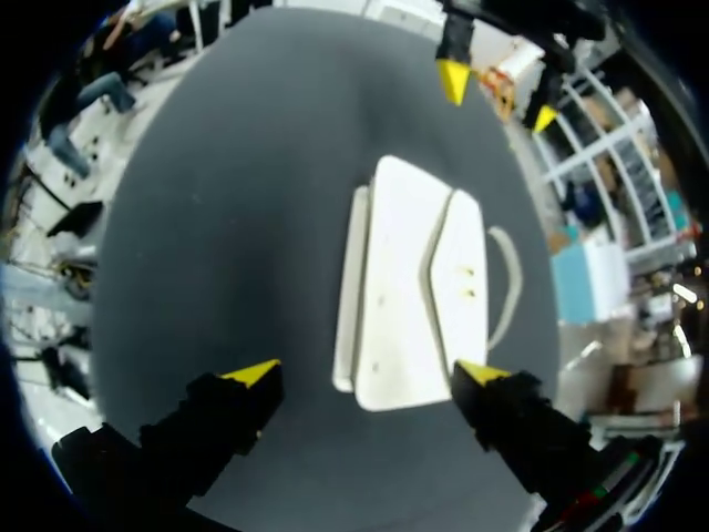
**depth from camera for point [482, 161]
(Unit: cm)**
34

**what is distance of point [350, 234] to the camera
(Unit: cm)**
22

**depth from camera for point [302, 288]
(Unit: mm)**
200

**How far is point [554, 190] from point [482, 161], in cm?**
291

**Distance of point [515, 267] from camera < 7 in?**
no

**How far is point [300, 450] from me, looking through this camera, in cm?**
16

